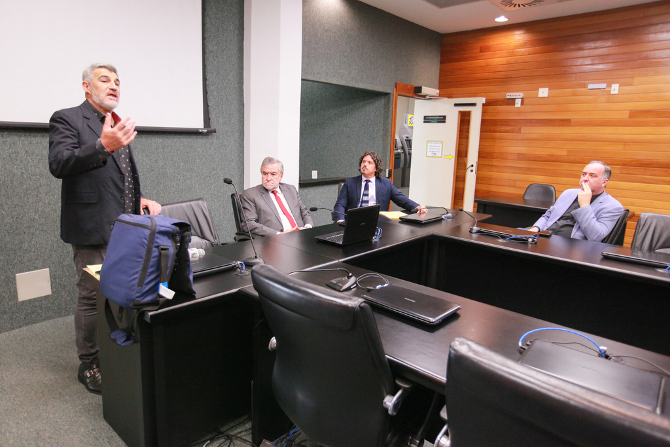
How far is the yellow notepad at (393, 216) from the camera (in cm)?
324.0
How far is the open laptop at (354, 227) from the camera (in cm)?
231.6
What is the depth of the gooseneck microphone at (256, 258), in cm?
184.9
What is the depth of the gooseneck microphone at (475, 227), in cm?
270.0
